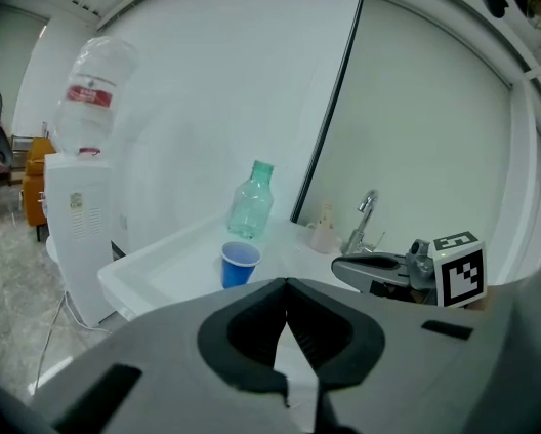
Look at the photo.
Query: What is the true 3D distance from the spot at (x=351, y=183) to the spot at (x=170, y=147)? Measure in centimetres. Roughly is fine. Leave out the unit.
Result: 93
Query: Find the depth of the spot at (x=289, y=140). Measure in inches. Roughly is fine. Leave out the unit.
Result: 21
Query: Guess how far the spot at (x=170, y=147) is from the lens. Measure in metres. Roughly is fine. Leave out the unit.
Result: 0.69
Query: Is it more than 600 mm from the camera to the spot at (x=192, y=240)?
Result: no
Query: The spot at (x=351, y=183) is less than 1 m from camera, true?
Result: yes
